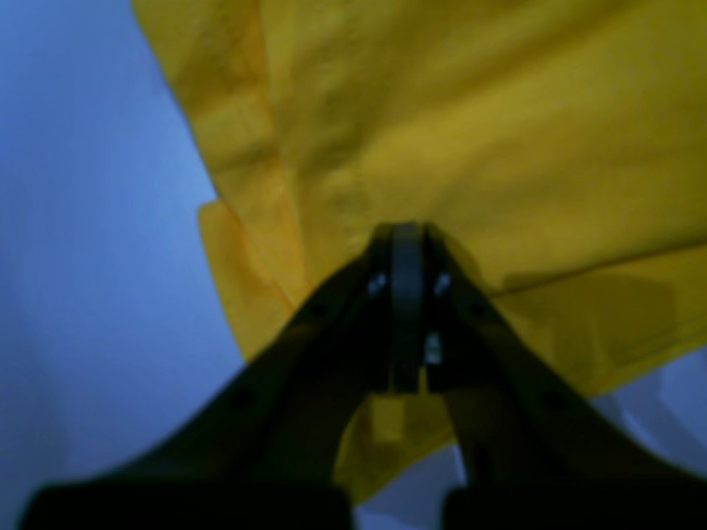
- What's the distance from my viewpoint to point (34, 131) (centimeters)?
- 15.3 centimeters
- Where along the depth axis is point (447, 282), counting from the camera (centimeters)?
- 9.5 centimeters
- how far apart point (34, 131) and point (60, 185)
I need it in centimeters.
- 2.0 centimeters
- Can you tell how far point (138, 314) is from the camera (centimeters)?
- 15.6 centimeters
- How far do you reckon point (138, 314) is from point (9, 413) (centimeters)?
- 7.2 centimeters
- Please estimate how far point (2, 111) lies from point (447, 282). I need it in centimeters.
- 16.6 centimeters
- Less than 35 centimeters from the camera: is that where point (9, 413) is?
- Yep
